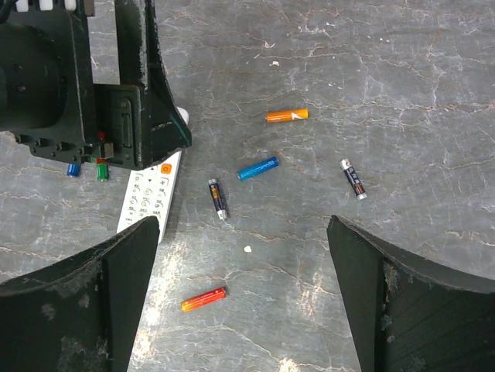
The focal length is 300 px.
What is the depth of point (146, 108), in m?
0.175
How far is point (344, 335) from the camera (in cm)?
27.6
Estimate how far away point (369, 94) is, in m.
0.317
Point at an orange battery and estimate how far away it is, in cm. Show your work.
Location: (202, 300)
Edges: (181, 307), (225, 291)
Span in pixels = √((225 − 181)² + (307 − 291)²) = 47 px
Real span ≈ 4.4 cm
Depth = focal length × real span ÷ span in pixels = 300 × 4.4 ÷ 47 = 28.1 cm
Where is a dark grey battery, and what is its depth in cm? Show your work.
Location: (220, 207)
Edges: (211, 180), (225, 219)
Span in pixels = √((225 − 211)² + (219 − 180)²) = 41 px
Real span ≈ 4.2 cm
Depth = focal length × real span ÷ span in pixels = 300 × 4.2 ÷ 41 = 30.7 cm
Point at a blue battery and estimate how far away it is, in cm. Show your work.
Location: (271, 163)
Edges: (238, 177), (278, 160)
Span in pixels = √((278 − 238)² + (177 − 160)²) = 43 px
Real span ≈ 4.3 cm
Depth = focal length × real span ÷ span in pixels = 300 × 4.3 ÷ 43 = 30.0 cm
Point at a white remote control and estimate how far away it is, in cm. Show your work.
Location: (150, 186)
Edges: (128, 187), (171, 197)
Span in pixels = √((171 − 128)² + (197 − 187)²) = 44 px
Real span ≈ 4.5 cm
Depth = focal length × real span ÷ span in pixels = 300 × 4.5 ÷ 44 = 30.7 cm
